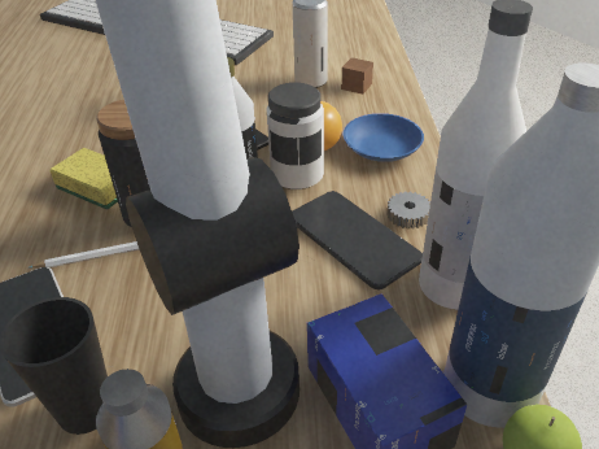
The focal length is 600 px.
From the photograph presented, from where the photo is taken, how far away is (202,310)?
0.421 metres

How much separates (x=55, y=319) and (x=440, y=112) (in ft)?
6.836

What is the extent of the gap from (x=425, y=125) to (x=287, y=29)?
1.327 feet

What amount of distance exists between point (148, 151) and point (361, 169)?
0.473m

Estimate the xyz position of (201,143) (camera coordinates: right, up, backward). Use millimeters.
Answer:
(-56, 47, -349)

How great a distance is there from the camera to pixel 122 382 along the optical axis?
425 mm

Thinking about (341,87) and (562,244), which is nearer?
(562,244)

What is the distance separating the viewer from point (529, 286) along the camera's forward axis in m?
0.393

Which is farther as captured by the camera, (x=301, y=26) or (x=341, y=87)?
(x=341, y=87)

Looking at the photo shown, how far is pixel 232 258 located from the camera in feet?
1.249

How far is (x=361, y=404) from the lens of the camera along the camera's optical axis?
0.455 m

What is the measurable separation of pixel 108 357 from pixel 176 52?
356mm

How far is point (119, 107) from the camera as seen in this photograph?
65.2 centimetres

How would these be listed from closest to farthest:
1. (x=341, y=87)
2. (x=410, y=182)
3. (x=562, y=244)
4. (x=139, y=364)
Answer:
(x=562, y=244) → (x=139, y=364) → (x=410, y=182) → (x=341, y=87)

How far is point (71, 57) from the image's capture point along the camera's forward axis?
106.1 centimetres

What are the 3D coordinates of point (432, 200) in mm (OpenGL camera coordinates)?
(126, 23, -560)

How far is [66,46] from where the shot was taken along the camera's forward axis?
3.596 ft

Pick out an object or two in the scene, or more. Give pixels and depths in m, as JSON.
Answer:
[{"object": "can", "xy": [310, 39], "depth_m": 0.906}, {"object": "gear", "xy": [409, 209], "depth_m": 0.708}, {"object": "jar", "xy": [296, 134], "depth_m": 0.705}, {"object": "bowl", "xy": [383, 136], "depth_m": 0.847}]
